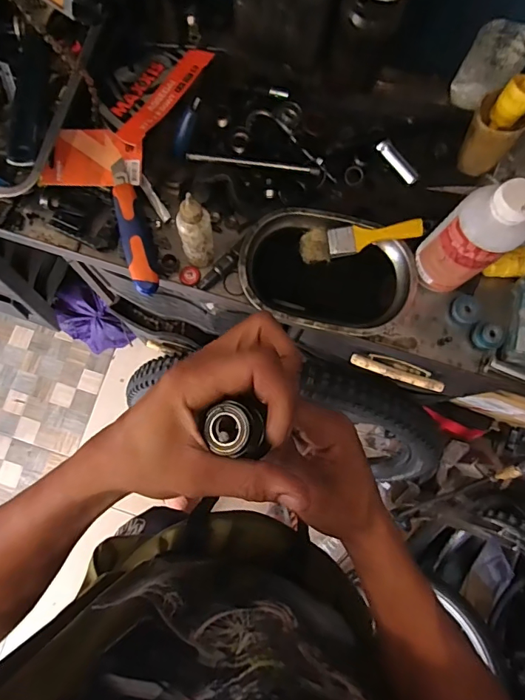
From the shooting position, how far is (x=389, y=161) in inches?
24.83

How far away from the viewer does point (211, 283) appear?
1.957ft

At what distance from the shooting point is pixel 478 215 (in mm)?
478

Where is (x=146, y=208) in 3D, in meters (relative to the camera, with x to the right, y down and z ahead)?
(-0.157, -0.192, 0.609)

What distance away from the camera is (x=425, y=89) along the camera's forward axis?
26.87 inches

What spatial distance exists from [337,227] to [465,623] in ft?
3.456

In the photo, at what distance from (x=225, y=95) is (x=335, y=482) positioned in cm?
57.1

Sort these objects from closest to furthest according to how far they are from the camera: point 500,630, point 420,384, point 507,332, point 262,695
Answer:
1. point 262,695
2. point 507,332
3. point 420,384
4. point 500,630

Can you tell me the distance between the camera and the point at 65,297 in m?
1.321

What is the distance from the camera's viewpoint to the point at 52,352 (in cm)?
143.0

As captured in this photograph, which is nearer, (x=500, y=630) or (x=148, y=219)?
(x=148, y=219)

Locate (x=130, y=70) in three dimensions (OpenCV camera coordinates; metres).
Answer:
(-0.183, -0.386, 0.616)

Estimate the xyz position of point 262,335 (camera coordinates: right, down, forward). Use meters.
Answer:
(-0.001, -0.009, 0.265)

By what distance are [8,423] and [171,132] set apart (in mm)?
1160

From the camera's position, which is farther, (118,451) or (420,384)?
(420,384)

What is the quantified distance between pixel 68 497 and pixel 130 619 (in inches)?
4.05

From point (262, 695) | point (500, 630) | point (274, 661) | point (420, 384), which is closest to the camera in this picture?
point (262, 695)

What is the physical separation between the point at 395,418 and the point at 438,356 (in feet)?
0.740

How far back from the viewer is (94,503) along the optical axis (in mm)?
284

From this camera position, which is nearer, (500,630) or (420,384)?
(420,384)

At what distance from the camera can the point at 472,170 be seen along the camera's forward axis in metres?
0.638

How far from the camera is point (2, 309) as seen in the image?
1201 mm

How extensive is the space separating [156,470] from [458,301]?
1.640ft
